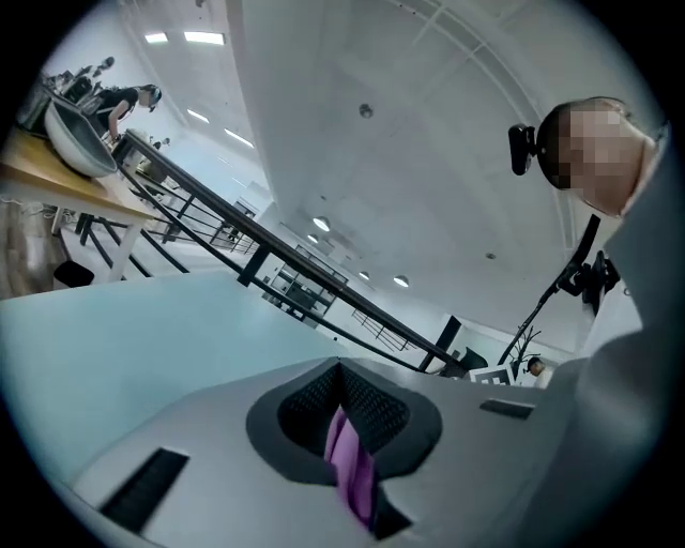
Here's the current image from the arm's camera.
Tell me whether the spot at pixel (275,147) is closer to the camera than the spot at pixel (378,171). Yes.
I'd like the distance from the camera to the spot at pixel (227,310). The spot at pixel (227,310) sits 39 cm from the camera.
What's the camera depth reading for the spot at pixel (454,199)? The range from the camera to the spot at pixel (454,199) is 256 cm.
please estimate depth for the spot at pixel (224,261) From the viewpoint of this photo, the spot at pixel (224,261) is 72 cm away.
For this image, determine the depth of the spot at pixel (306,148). The spot at pixel (306,148) appears at a camera distance of 294 cm.
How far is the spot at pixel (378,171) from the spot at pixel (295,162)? The distance separating the spot at pixel (378,171) and the spot at pixel (295,162) is roughly 189 cm.
